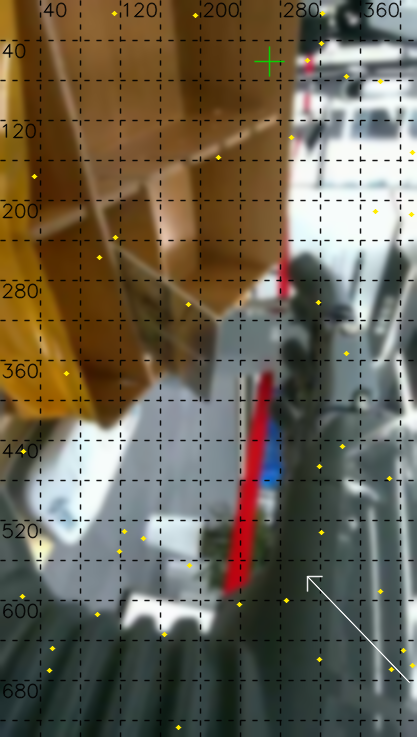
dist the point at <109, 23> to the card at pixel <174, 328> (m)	0.134
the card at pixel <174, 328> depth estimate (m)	0.154
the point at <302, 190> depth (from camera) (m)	4.954
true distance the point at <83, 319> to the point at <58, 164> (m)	0.071
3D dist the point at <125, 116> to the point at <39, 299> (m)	0.110
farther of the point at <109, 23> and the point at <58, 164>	point at <109, 23>
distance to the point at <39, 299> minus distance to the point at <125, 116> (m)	-0.047
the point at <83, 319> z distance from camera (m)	0.176
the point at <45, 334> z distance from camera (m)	0.145
